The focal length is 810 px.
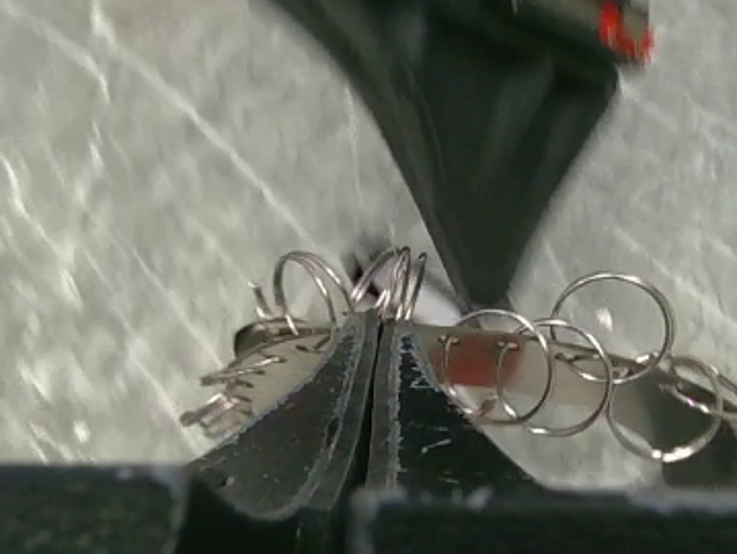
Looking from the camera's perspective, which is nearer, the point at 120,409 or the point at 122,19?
the point at 120,409

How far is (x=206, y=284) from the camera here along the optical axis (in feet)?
1.312

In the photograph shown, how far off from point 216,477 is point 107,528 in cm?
4.5

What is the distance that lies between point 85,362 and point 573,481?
224 millimetres

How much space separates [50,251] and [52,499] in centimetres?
40.6

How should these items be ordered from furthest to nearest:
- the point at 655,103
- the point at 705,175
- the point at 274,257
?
the point at 655,103, the point at 705,175, the point at 274,257

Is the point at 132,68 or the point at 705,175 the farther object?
the point at 132,68

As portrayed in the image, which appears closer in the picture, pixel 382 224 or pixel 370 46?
pixel 370 46

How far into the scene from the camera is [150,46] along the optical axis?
505mm

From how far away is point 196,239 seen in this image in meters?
0.416

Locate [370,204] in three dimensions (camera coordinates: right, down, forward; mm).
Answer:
(1, -39, 429)

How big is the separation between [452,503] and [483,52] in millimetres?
198

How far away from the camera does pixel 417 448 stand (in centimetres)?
8.7

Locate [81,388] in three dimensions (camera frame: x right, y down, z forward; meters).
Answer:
(-0.128, 0.050, 0.368)

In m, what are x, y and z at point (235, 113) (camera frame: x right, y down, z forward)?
(-0.077, -0.095, 0.470)

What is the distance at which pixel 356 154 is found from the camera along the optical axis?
451mm

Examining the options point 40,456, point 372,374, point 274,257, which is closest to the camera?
point 372,374

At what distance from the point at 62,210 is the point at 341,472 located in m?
0.386

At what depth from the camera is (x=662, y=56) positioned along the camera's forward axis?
0.499 m

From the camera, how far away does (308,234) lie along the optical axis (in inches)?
16.43

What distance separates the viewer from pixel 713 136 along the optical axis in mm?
458

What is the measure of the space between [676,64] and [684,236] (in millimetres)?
143

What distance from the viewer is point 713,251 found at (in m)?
0.409
